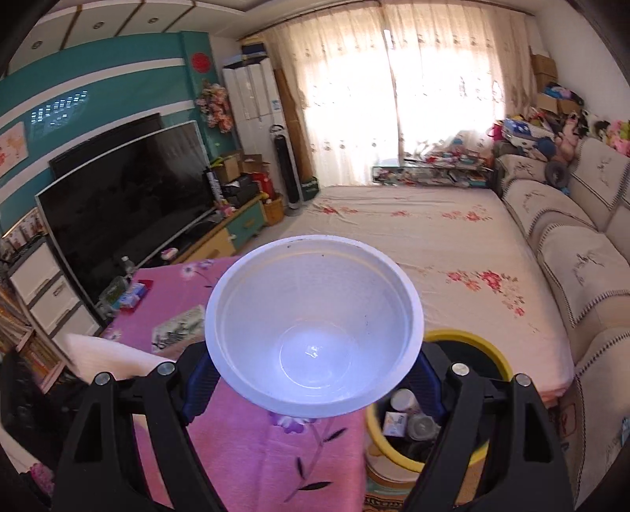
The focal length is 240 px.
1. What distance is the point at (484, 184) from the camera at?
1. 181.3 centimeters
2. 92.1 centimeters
1
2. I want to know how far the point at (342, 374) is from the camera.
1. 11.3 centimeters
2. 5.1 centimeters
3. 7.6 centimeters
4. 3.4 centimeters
1
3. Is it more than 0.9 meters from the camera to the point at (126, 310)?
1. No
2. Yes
1
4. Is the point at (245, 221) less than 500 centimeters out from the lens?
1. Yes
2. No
1
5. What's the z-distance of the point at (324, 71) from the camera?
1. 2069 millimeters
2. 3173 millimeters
1
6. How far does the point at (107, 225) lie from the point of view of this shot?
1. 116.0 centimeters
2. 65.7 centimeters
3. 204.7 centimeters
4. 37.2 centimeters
1
